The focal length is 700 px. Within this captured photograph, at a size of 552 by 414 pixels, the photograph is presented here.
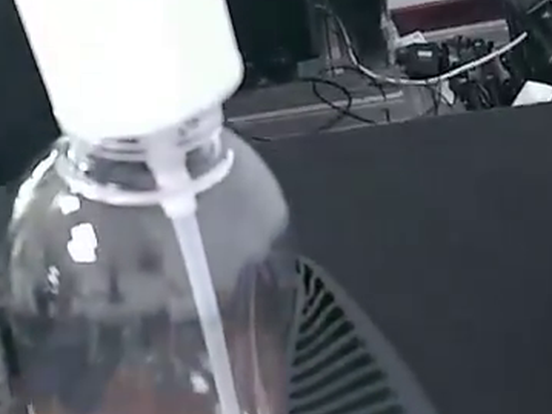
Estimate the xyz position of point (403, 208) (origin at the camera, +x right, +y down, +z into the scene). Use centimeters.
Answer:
(6.2, 0.1, 35.2)

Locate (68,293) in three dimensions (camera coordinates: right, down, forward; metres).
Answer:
(-0.031, 0.013, 0.103)

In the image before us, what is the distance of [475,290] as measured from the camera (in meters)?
0.308

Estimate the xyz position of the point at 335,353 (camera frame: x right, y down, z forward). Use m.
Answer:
(0.009, 0.022, 0.107)

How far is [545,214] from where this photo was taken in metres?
0.336

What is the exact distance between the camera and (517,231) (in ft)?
1.083

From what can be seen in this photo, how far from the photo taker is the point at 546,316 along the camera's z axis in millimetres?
293

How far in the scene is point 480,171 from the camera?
0.365 m

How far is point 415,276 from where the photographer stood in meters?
0.319

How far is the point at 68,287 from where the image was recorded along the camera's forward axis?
103 millimetres

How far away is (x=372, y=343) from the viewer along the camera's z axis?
107mm

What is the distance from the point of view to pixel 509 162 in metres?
0.368
